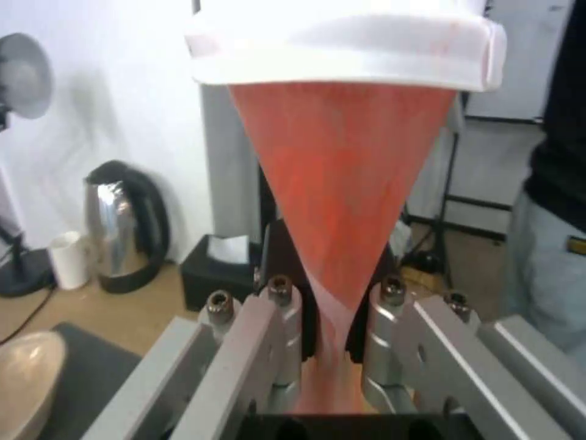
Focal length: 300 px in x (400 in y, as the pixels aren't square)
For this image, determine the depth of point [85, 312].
27.9 inches
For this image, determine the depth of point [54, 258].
28.9 inches
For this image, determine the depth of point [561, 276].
28.3 inches
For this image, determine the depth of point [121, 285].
29.8 inches
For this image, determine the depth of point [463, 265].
88.2 inches
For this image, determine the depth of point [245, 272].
26.6 inches
